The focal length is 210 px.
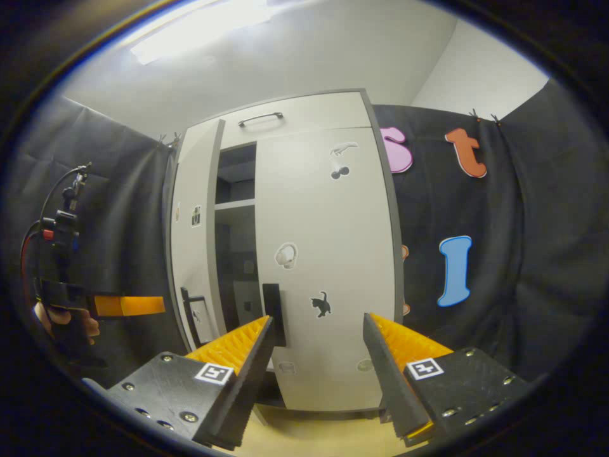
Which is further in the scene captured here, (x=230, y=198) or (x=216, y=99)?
(x=216, y=99)

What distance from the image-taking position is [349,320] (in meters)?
0.32

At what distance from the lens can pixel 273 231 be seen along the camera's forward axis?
369 mm

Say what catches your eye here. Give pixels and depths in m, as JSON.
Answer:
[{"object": "pale shoe cabinet", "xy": [301, 115], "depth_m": 0.405}, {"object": "black handle", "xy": [273, 306], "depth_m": 0.336}, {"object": "metal handle", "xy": [261, 119], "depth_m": 0.422}]

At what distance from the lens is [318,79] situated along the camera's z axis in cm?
138.5

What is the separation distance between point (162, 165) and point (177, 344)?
98.8 centimetres

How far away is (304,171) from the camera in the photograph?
374 mm

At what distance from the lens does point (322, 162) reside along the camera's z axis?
14.55 inches

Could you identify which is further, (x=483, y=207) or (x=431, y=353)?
(x=483, y=207)

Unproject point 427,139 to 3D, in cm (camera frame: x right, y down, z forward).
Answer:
(47.7, -40.1, 62.9)

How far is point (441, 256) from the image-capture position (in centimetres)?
59.5

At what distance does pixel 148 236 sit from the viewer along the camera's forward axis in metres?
0.72

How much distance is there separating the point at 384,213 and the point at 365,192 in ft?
0.18

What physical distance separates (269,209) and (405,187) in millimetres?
510

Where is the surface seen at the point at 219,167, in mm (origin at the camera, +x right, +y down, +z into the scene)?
(-244, -199, 527)

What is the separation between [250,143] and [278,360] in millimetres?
536

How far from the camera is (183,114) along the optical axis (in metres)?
1.46

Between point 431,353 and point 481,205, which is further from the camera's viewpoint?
point 481,205
